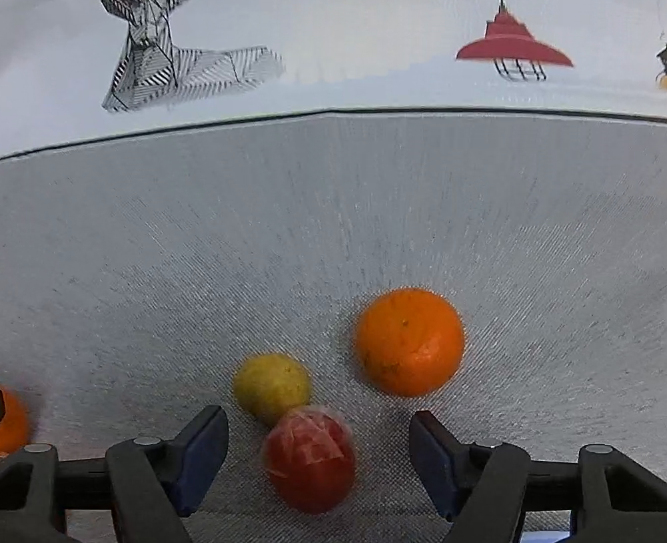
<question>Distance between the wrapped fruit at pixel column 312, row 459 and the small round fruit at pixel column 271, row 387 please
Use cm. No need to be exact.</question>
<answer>3 cm</answer>
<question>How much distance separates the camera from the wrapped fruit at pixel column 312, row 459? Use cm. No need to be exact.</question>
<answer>15 cm</answer>
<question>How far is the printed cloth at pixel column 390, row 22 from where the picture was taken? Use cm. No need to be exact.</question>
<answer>31 cm</answer>
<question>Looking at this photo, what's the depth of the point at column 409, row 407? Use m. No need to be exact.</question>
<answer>0.18 m</answer>
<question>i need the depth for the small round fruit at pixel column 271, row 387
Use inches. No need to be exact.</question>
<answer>7 in</answer>
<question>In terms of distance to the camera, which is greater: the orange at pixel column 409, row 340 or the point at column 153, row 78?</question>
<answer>The point at column 153, row 78</answer>
